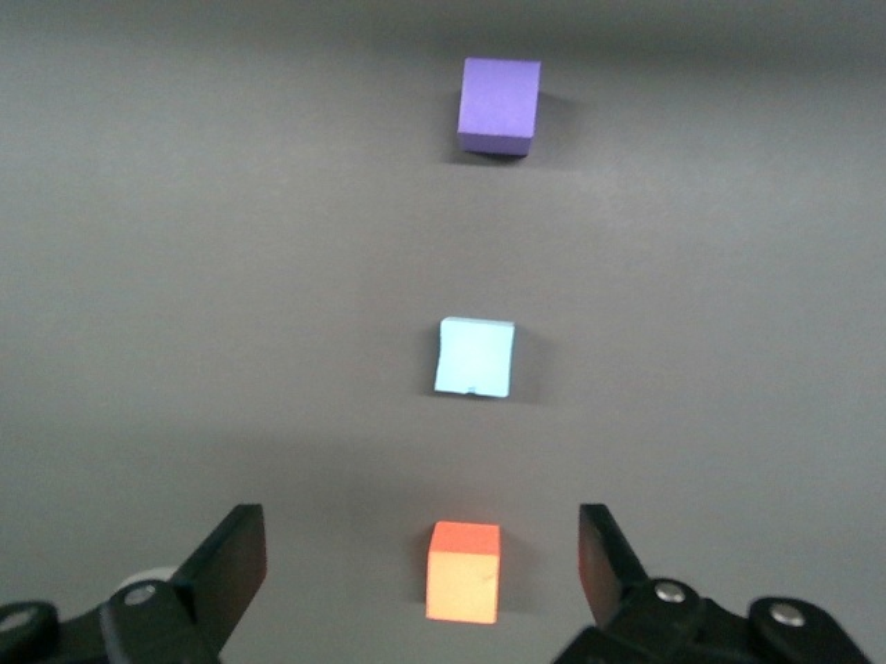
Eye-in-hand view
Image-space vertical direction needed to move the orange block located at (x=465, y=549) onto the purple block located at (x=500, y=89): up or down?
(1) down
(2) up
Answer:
(2) up
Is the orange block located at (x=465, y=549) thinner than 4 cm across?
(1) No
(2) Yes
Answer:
(1) No
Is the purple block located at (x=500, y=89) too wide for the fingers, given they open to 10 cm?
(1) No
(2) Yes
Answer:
(1) No
